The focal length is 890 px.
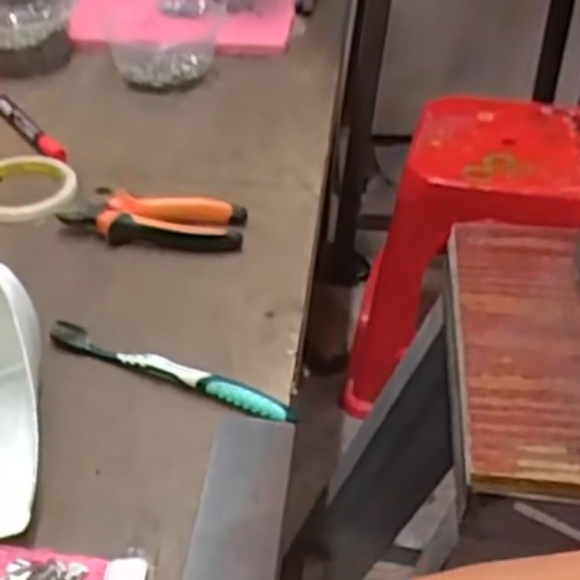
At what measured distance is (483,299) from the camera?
73.7cm

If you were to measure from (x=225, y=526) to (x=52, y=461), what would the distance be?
4.53 inches

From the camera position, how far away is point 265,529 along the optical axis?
497 millimetres

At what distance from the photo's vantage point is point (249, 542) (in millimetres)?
489

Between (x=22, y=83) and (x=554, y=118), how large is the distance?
0.853 m

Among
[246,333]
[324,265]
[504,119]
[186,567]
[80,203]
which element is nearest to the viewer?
[186,567]

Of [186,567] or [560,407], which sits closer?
[186,567]

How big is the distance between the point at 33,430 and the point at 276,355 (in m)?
0.179

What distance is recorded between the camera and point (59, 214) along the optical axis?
0.726m

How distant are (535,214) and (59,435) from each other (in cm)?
95.9

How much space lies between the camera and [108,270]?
2.256 ft

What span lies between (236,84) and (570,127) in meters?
0.687

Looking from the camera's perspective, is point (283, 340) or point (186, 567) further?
point (283, 340)

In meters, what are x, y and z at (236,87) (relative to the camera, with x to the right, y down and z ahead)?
(-0.059, -0.211, 0.957)

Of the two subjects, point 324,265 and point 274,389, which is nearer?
point 274,389

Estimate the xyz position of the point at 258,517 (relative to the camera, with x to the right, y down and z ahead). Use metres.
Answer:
(-0.018, 0.131, 0.503)

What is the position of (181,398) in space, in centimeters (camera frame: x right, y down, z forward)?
(-7.1, 7.1, 57.6)

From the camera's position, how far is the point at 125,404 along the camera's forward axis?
572mm

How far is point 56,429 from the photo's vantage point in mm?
544

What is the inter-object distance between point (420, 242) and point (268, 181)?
0.689m

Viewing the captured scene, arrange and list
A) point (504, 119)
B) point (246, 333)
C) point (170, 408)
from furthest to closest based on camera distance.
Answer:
1. point (504, 119)
2. point (246, 333)
3. point (170, 408)

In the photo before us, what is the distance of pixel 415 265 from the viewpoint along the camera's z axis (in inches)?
58.67

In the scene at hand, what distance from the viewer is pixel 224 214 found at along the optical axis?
734 mm
